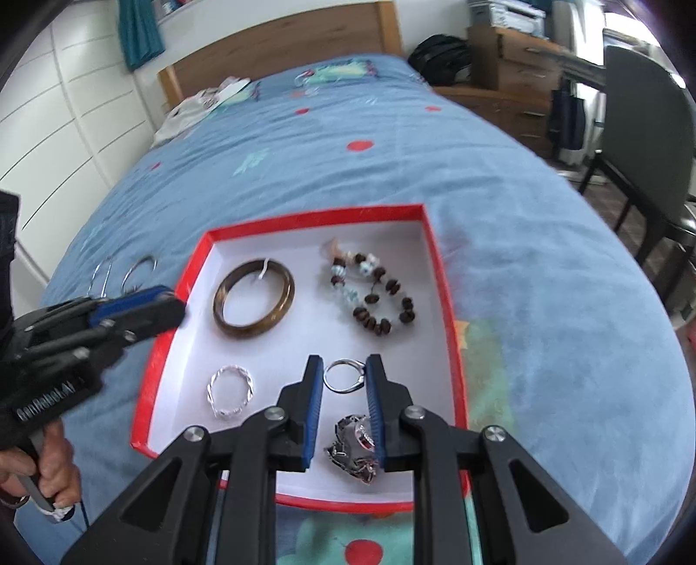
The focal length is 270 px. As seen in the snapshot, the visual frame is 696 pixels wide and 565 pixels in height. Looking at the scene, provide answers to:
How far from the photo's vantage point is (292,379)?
0.171 m

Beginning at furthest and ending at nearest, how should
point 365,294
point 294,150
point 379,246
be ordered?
point 294,150, point 379,246, point 365,294

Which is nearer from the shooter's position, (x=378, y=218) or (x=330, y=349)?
(x=330, y=349)

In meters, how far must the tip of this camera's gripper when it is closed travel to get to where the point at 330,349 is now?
0.052

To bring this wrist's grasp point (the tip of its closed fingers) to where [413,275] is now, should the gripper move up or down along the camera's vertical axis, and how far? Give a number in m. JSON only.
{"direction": "up", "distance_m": 0.049}

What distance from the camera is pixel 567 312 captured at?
0.147 metres

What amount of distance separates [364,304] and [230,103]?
133.7 centimetres

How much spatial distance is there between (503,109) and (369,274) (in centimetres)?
156.0

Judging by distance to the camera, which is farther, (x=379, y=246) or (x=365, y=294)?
(x=379, y=246)

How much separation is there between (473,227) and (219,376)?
24.4 cm

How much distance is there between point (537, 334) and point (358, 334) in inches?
4.98

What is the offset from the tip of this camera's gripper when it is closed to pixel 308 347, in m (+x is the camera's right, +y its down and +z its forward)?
(-0.026, 0.002, 0.054)

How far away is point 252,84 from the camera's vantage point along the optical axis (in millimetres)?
1006

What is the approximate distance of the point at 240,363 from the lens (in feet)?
0.601

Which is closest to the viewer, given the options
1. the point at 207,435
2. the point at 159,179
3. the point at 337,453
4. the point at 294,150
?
the point at 207,435

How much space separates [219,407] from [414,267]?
18.0 centimetres

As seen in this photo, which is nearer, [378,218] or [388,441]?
[388,441]

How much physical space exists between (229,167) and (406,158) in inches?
12.81

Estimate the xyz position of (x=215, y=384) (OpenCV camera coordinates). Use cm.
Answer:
(-9.6, 6.9, 17.6)

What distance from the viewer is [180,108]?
1.015 m

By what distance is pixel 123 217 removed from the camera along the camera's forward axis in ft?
1.445

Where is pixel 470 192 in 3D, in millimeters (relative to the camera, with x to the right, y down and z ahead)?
(134, -107, 246)

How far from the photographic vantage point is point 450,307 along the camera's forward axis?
14.0 centimetres

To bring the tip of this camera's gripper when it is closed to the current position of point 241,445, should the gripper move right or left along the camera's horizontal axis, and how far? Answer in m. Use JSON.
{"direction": "left", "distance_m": 0.030}

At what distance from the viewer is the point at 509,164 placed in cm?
28.7

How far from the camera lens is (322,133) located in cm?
45.2

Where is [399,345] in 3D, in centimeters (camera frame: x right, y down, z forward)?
(3.6, 3.5, 17.1)
